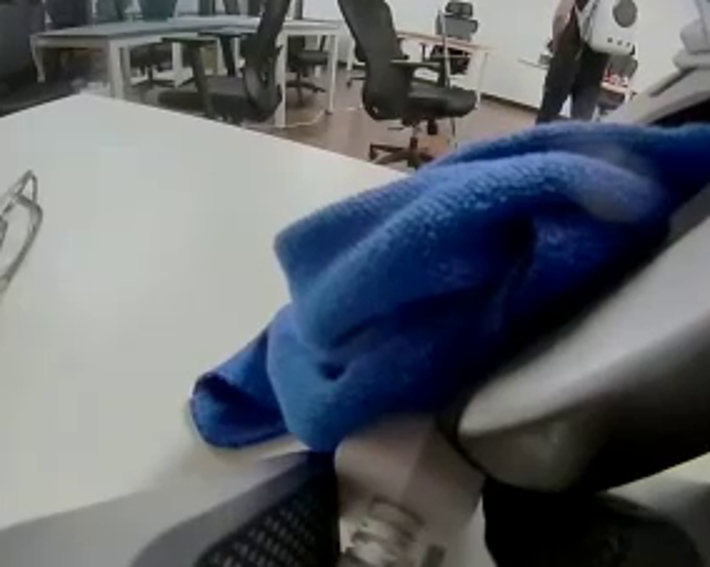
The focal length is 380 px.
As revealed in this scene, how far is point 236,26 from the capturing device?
2.194 meters

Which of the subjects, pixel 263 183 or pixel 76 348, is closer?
pixel 76 348

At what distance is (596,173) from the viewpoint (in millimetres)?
58

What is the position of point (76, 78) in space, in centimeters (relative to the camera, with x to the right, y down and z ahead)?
(-210.8, -145.6, 228.3)

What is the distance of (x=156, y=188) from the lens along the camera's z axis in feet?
0.900

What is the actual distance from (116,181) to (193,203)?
3.37 inches

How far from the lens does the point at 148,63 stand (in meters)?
2.919

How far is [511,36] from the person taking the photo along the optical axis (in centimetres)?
365.3

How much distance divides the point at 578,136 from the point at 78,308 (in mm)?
220

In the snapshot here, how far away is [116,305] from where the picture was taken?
0.179 m

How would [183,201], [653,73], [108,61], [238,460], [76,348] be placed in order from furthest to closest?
[653,73], [108,61], [183,201], [76,348], [238,460]

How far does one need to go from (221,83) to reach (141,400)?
2.054 metres

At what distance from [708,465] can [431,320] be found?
0.543ft

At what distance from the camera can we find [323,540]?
6.8cm

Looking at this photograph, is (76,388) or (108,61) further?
(108,61)

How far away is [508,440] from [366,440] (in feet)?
0.087

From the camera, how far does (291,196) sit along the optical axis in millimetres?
280

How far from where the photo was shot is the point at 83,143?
341 millimetres

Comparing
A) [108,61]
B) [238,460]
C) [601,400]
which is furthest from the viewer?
[108,61]

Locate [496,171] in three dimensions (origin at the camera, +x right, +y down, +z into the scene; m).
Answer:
(0.026, -0.021, 0.065)

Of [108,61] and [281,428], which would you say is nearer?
[281,428]

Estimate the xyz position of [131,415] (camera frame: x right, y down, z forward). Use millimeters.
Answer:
(-87, 51, 135)

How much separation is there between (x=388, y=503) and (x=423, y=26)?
507.2 centimetres
